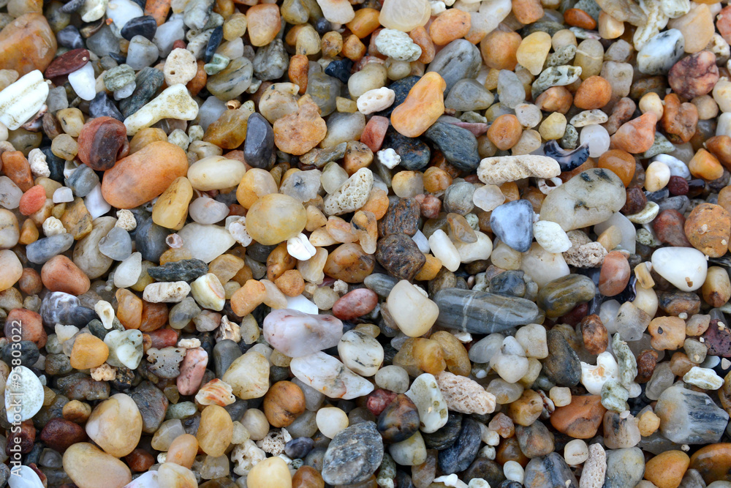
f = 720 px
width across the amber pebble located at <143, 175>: 0.01 m
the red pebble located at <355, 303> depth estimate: 0.15 m
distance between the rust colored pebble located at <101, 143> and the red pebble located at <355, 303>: 0.06 m
